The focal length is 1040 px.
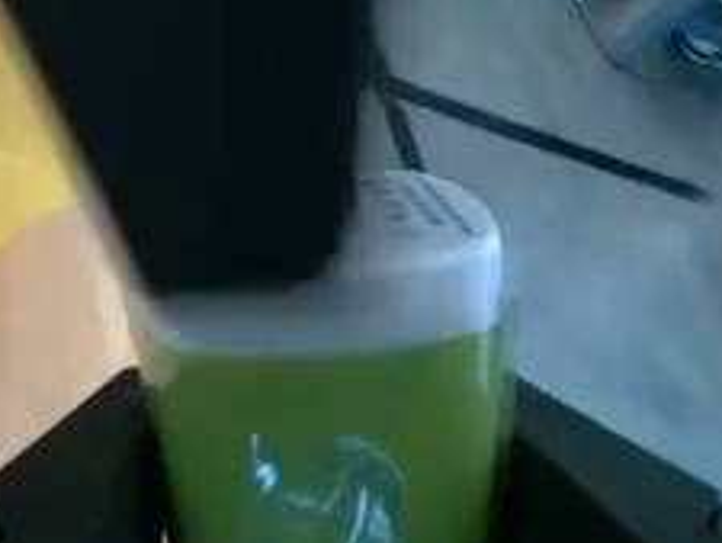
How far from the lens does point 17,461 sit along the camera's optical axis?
0.258ft

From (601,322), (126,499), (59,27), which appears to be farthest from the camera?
(601,322)

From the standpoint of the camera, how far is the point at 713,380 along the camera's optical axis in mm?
2482

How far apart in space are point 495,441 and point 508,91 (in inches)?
100.84

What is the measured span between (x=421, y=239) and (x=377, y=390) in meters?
0.01

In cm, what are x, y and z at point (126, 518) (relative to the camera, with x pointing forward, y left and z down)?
(7.8, 1.8, 1.9)

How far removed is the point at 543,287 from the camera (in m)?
2.21

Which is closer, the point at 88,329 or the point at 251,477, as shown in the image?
the point at 251,477

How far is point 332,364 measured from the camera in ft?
0.27

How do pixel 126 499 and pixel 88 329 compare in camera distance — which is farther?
pixel 88 329

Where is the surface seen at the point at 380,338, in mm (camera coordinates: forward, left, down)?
(82, -1, 5)

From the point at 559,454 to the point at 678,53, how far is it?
3510mm

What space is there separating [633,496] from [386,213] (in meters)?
0.03

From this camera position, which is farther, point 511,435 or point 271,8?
point 511,435

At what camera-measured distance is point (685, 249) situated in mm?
2757

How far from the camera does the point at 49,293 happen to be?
33.1 centimetres

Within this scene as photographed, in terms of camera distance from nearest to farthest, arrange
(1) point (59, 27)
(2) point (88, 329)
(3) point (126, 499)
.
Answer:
1. (1) point (59, 27)
2. (3) point (126, 499)
3. (2) point (88, 329)

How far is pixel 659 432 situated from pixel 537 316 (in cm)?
35.0

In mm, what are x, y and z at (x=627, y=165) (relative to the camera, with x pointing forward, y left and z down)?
(2816, -681, -279)

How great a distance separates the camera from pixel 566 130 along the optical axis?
2.68 meters

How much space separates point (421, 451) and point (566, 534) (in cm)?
1.3

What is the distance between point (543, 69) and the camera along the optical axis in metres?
2.80

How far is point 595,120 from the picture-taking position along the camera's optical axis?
283.5cm
